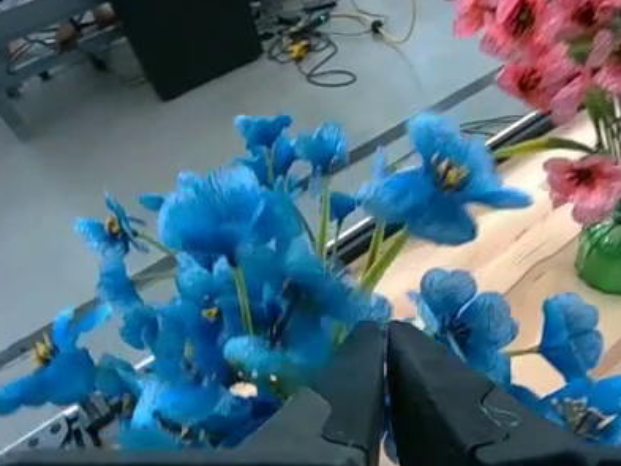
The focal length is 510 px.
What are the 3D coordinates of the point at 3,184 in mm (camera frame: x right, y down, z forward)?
(-1440, -228, 2486)

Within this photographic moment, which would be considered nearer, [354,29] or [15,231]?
[15,231]

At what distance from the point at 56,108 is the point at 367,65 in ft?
5.66

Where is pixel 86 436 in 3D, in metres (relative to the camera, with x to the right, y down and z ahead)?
(-0.193, 0.177, 0.444)

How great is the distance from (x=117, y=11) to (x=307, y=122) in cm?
95.9

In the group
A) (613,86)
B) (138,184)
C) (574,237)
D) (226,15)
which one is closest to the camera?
(613,86)

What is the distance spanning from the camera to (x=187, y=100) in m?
2.63

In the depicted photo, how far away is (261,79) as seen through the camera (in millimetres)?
2603

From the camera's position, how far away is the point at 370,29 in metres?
2.70

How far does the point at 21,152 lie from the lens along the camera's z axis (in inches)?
104.20

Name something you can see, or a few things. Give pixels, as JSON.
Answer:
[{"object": "blue blossoms", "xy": [256, 281]}]

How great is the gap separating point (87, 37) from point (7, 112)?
1.863 ft

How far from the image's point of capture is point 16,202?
2356mm

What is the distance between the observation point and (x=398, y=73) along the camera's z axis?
7.747 ft

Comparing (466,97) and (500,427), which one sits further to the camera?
(466,97)

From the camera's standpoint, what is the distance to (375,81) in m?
2.36

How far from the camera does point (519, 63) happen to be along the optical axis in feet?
0.62

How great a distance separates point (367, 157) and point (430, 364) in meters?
1.96
